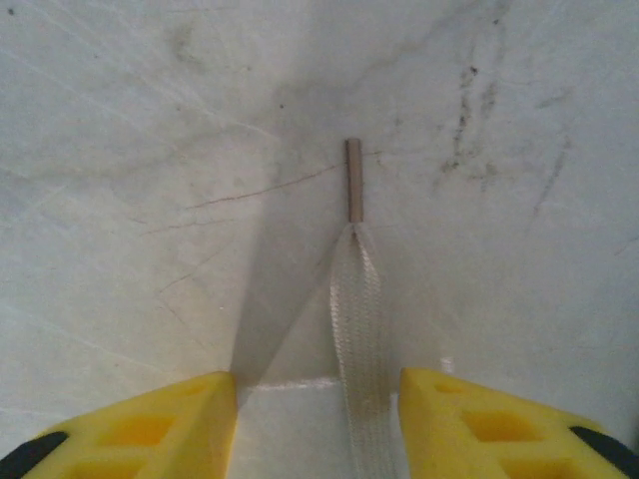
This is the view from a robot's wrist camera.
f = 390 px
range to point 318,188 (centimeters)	8.2
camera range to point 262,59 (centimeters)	7.5
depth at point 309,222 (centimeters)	8.4
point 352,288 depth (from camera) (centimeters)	8.8
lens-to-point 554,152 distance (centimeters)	8.4
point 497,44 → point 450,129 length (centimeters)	1.8
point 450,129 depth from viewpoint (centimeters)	8.1
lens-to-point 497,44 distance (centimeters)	7.7
